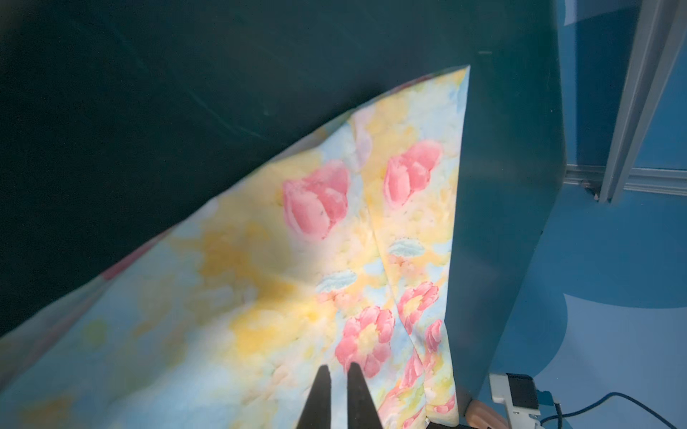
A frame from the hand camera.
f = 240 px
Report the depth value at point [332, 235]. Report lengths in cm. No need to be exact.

About 12 cm from the camera.

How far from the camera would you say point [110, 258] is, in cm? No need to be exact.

Depth: 7 cm.

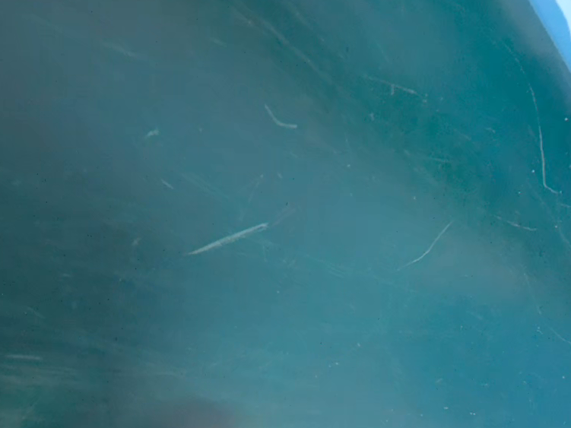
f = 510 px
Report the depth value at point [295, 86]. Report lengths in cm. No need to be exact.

About 14 cm from the camera.

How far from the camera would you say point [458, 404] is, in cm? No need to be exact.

Depth: 23 cm.

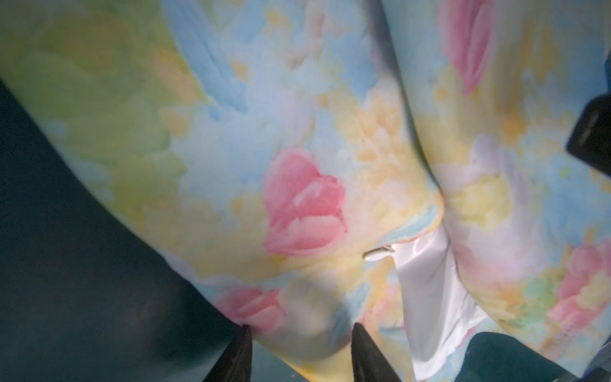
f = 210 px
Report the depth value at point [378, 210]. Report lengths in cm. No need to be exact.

About 8 cm from the camera.

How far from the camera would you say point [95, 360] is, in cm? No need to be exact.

Depth: 8 cm.

